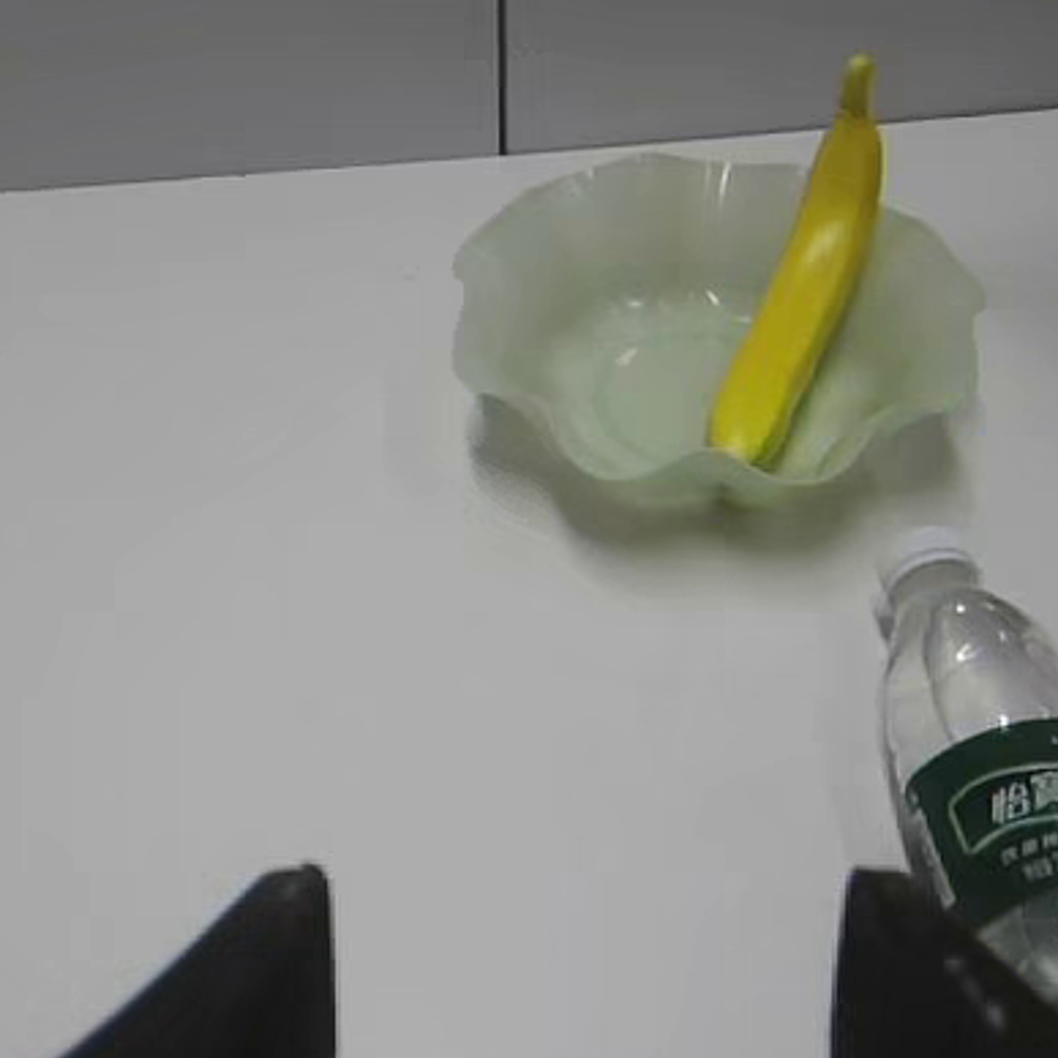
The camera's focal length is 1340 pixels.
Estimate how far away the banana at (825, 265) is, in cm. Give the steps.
True size ≈ 3.1 cm
Edges: (786, 250), (857, 278)
Apparent size = √((857 - 786)² + (278 - 250)²) = 76 px
Depth = focal length · true size / apparent size = 1340 · 3.1 / 76 = 54.7 cm
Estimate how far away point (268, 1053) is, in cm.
9.7
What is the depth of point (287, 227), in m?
0.66
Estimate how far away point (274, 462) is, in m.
0.54
